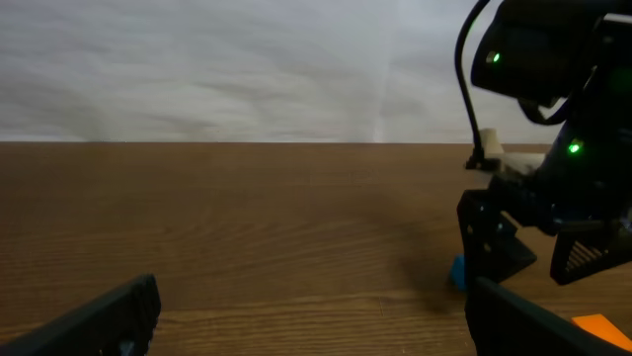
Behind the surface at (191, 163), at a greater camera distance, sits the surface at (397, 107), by 107 mm.
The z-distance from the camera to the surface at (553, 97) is 211 mm.
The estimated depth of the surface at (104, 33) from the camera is 515 mm.
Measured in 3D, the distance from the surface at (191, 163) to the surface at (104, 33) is 250 mm.
